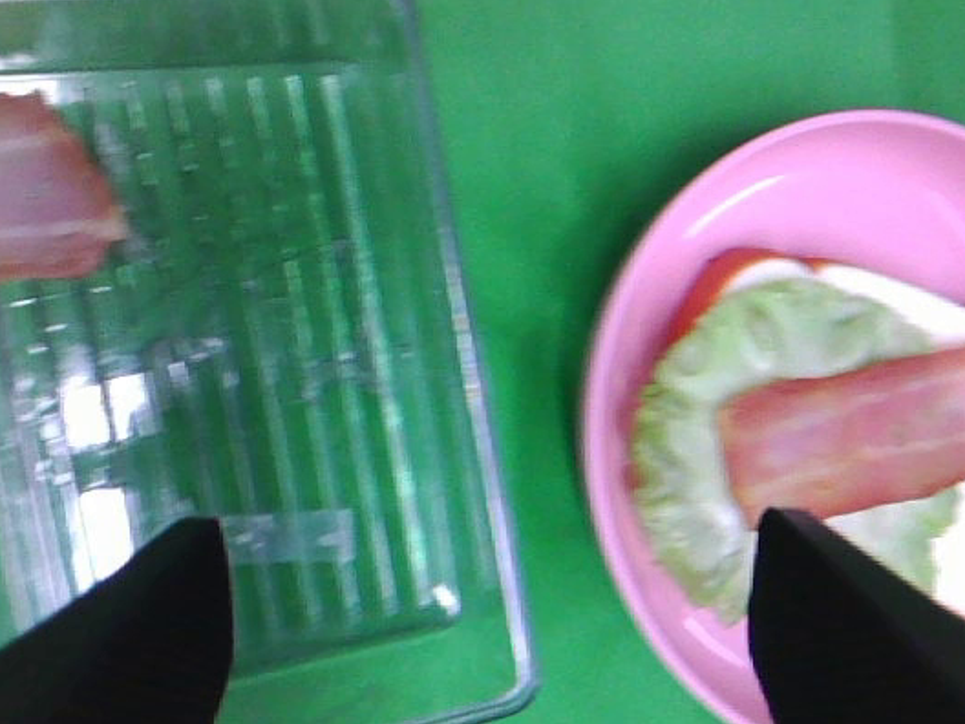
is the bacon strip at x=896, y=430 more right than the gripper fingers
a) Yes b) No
a
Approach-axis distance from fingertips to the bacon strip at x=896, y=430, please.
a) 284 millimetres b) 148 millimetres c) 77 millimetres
b
